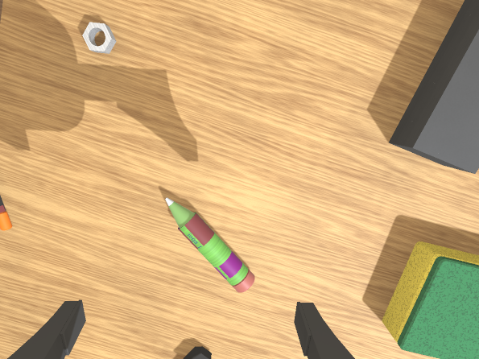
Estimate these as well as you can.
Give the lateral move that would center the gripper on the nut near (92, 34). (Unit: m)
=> 0.066 m to the left
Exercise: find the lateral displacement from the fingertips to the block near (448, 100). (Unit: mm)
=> 143 mm to the right
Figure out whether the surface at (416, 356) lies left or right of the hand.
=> Right
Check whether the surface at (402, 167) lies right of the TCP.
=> Yep
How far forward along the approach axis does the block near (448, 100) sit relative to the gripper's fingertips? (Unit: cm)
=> 6.9 cm
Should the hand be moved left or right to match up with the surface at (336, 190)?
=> Right
